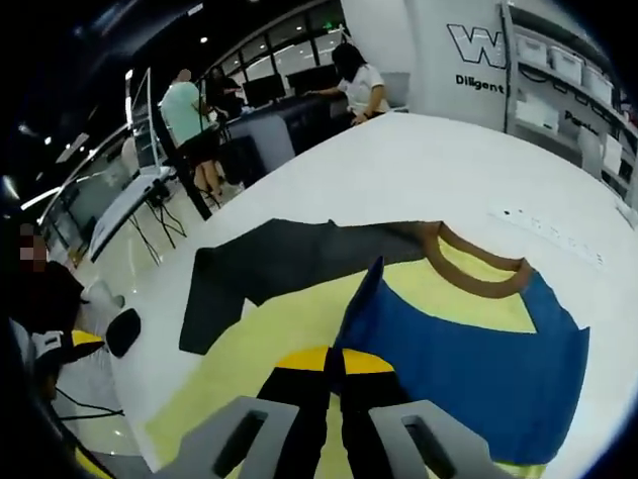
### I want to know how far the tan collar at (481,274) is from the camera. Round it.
18 centimeters

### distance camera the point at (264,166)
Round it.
224 centimeters

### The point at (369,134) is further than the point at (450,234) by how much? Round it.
34 centimeters

